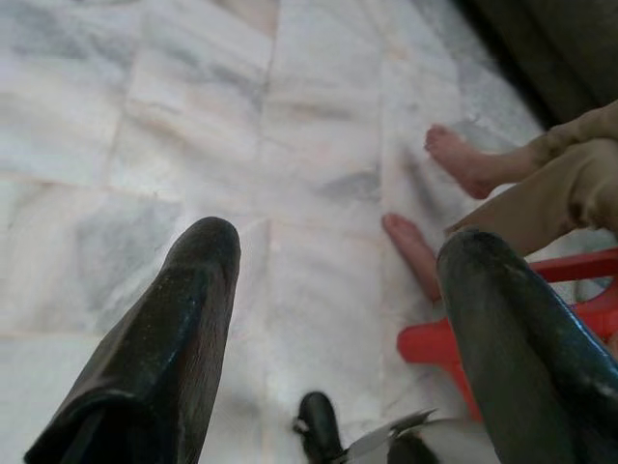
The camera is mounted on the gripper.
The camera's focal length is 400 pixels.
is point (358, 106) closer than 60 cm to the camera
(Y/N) N
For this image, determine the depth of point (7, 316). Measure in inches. 23.4 in
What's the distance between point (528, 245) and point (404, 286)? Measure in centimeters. 30.3 cm
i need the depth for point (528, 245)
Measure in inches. 26.8 in
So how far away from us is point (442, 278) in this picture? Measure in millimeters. 109 mm
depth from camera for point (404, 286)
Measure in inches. 36.0 in
